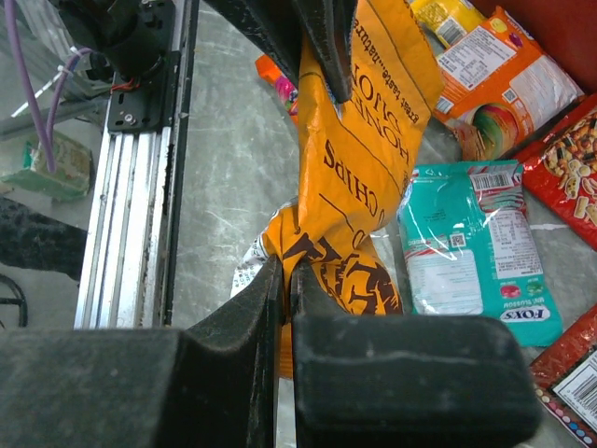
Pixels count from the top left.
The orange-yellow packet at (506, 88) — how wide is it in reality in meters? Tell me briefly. It's about 0.120 m across.
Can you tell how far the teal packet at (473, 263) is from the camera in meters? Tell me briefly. Maybe 0.323 m.
